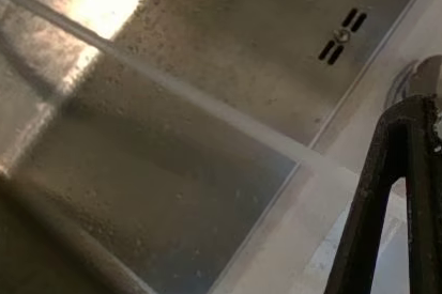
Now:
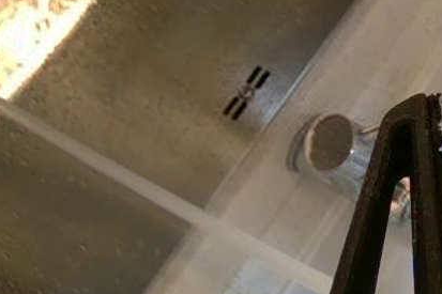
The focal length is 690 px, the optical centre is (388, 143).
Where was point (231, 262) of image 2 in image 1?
[328, 213]
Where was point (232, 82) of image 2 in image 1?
[328, 26]
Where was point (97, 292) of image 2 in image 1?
[196, 241]
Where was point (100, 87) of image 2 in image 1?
[192, 33]
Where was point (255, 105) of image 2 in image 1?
[351, 48]
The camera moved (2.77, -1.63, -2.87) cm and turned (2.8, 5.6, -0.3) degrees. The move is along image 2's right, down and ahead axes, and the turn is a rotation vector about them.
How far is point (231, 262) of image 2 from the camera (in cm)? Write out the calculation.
Match in image 1: (328, 213)
Lens distortion: small
With the camera's turn undone = (328, 213) rotated by (-2.8, -5.6, 0.3) degrees = (258, 248)
Disparity in x = 258 - 231 = 27 px
Pixels from centre = 258 - 388 = -130 px
Depth = (focal length * move right - pixels from centre * move ahead) / disparity = (690 * 2.77 - (-130) * (-2.87)) / 27 = (1911.3 - 373.1) / 27 = 1538.2 / 27 = 57.0 cm
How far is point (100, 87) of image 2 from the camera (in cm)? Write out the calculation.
Match in image 1: (192, 33)
Lens distortion: small
With the camera's turn undone = (192, 33) rotated by (-2.8, -5.6, 0.3) degrees = (119, 63)
Disparity in y = 63 - 87 = -24 px
Pixels from centre = 63 - 143 = -80 px
Depth = (focal length * move down - pixels from centre * move ahead) / disparity = (690 * (-1.63) - (-80) * (-2.87)) / (-24) = (-1124.7 - 229.6) / (-24) = -1354.3 / (-24) = 56.4 cm
